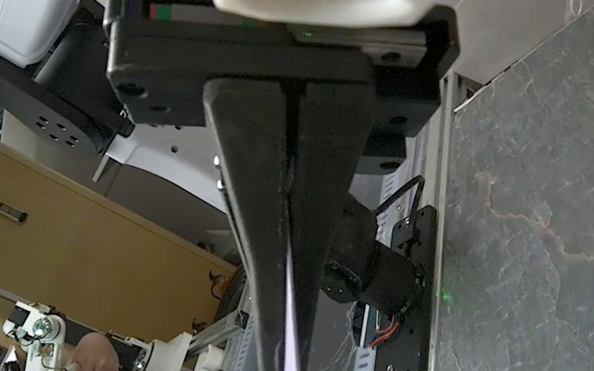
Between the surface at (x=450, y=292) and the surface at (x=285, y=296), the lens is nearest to the surface at (x=285, y=296).
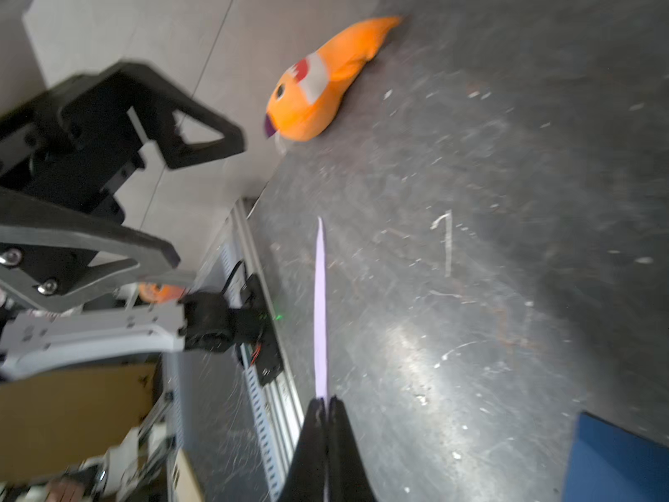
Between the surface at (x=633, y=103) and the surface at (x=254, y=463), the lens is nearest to the surface at (x=633, y=103).
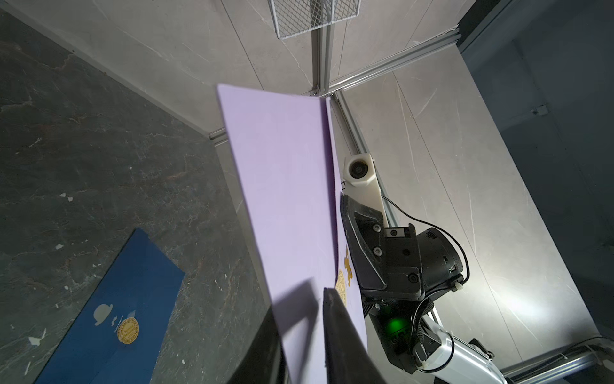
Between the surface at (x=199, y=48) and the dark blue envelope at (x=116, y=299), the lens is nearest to the dark blue envelope at (x=116, y=299).
